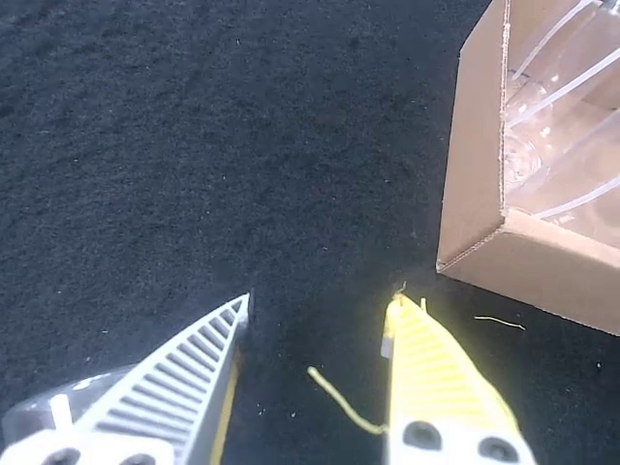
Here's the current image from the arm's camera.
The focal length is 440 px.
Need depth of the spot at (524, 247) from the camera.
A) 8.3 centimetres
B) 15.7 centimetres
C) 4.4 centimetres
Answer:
B
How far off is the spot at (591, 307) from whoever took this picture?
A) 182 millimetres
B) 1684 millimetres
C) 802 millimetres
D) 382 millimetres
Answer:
A
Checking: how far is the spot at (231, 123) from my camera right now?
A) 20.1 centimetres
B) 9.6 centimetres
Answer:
A
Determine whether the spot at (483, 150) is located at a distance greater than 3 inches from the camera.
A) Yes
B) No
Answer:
A
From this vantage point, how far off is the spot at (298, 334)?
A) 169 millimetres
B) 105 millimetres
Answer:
A
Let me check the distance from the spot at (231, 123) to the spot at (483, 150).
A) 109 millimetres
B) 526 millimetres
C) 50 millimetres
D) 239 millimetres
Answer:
A
